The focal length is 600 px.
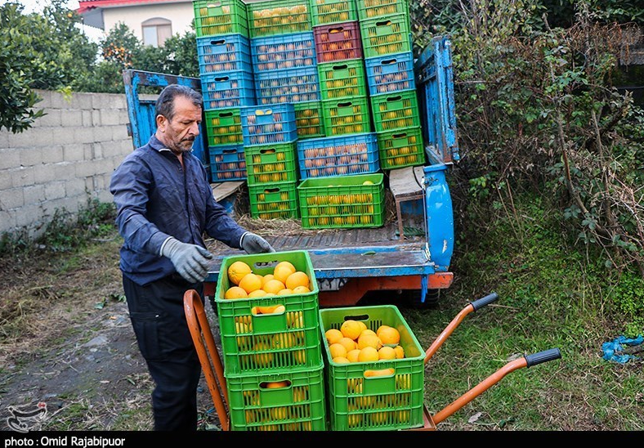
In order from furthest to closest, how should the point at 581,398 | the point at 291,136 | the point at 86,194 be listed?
the point at 86,194 > the point at 291,136 > the point at 581,398

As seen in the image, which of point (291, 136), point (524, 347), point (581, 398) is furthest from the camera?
point (291, 136)

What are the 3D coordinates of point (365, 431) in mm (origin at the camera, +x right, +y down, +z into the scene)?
(210, 998, 2871)

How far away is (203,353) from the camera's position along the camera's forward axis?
2882mm

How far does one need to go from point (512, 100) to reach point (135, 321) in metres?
4.61

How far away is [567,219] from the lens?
18.7 ft

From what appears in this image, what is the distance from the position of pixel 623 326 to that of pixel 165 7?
2209 cm

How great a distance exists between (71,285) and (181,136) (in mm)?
4728

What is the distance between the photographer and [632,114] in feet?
20.7

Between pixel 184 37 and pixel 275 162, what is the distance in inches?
323

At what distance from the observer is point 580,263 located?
5466 mm

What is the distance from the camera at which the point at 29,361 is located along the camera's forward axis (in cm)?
535

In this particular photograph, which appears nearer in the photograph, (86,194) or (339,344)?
(339,344)

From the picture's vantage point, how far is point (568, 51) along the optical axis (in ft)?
19.4

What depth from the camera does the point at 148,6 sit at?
23.2 meters

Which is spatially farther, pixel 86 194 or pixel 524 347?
pixel 86 194

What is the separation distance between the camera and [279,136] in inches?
240

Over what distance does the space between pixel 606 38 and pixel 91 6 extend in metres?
21.5

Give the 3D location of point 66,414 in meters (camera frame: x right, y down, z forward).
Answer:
(-1.86, 1.39, 4.34)

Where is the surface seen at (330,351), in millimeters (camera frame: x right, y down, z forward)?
(46, 676, 3172)

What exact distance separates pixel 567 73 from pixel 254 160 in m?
3.13

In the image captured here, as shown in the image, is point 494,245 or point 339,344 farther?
point 494,245

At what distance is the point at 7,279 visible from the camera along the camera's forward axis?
7232 mm
